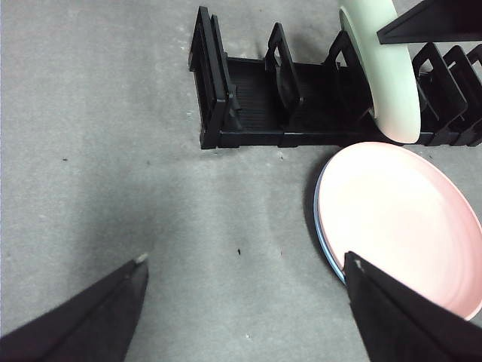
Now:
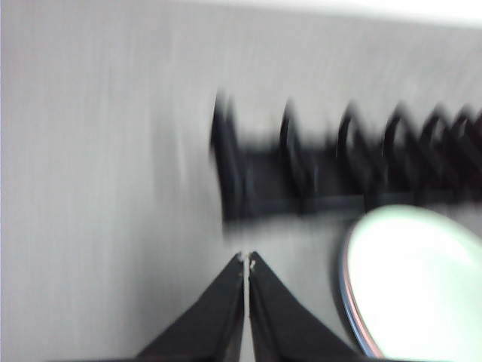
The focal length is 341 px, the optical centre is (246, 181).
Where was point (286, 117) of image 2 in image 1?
[276, 38]
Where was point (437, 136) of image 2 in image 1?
[428, 76]
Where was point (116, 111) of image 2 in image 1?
[87, 16]
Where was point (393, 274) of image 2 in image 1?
[367, 208]
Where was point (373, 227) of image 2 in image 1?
[353, 162]
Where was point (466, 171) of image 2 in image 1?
[452, 113]
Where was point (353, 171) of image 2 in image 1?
[340, 105]
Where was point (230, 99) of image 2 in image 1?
[216, 15]
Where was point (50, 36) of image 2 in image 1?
out of view
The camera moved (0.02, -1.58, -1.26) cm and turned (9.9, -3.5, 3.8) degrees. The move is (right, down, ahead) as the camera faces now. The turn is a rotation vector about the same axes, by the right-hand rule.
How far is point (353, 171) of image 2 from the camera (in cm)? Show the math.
Match in image 1: (340, 105)
Lens distortion: small
With the camera's turn undone = (340, 105) rotated by (-9.9, 3.5, -3.8) degrees = (357, 158)
Parallax in y = 158 - 171 = -13 px
Pixels from centre = 158 - 181 = -23 px
Depth = (focal length × move down - pixels from centre × move ahead) / parallax = (341 × (-1.58) - (-23) × (-1.26)) / (-13) = (-538.78 - 28.98) / (-13) = -567.76 / (-13) = 43.7 cm
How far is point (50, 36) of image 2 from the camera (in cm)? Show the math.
Match in image 1: out of view, so can't triangulate
Depth ≈ 51.4 cm
